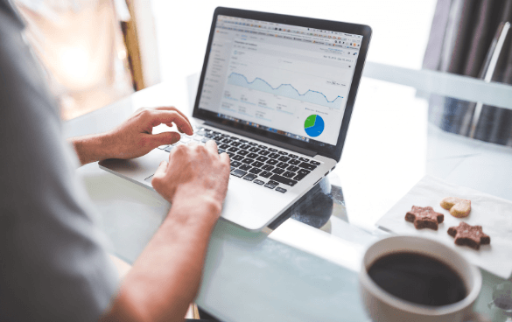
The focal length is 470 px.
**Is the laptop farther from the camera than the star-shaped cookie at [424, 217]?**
Yes

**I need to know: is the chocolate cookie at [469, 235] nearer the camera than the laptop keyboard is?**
Yes

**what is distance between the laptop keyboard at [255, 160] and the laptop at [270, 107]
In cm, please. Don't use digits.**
Ten centimetres

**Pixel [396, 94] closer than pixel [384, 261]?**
No

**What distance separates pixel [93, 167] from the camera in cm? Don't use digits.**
Sixty-eight centimetres

